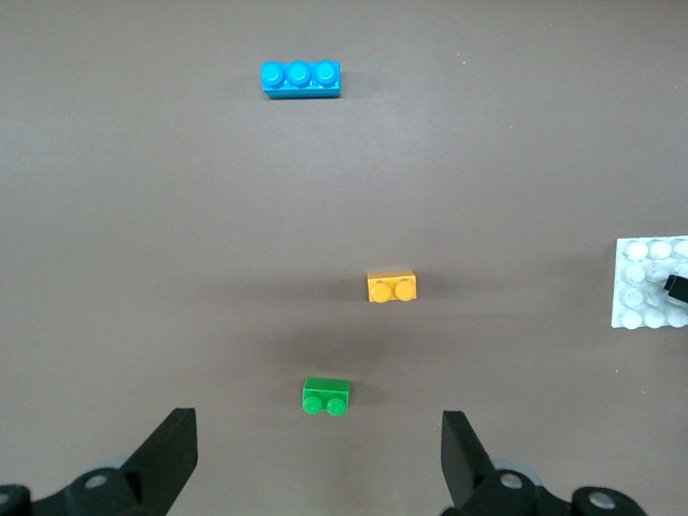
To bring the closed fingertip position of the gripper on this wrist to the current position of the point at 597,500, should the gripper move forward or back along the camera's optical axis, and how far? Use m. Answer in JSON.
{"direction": "back", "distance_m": 0.068}

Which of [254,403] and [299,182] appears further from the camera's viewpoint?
[254,403]

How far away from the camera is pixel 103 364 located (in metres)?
0.607

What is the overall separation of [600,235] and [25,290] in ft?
2.662

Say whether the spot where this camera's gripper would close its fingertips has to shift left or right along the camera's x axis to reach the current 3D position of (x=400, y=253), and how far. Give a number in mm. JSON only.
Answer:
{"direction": "right", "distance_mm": 83}

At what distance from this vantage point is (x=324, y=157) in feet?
1.821

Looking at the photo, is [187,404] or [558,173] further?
[187,404]

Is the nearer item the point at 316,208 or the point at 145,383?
the point at 316,208

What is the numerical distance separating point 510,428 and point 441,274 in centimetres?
25.9

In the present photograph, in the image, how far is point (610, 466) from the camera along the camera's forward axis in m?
0.626

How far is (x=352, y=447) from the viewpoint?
625mm

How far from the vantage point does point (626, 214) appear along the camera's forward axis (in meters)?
0.564

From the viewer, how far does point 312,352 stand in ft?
1.969

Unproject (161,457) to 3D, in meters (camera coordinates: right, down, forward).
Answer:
(-0.058, 0.061, 0.129)

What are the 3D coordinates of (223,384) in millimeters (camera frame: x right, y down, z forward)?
(-183, 179, 610)

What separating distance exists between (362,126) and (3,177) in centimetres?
49.2

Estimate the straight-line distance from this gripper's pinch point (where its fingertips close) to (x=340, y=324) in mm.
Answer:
429

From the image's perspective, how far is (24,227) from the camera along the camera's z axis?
1.882 feet

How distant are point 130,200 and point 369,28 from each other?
0.390 metres

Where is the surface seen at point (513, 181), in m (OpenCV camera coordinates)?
(0.223, -0.110, 0.557)

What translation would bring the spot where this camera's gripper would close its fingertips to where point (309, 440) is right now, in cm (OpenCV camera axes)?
(-4.7, 20.5, 46.0)

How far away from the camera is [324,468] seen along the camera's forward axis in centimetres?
63.2

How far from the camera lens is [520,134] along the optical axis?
1.796 ft

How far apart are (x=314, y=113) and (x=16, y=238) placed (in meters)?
0.450

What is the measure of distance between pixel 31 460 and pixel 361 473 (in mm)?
507
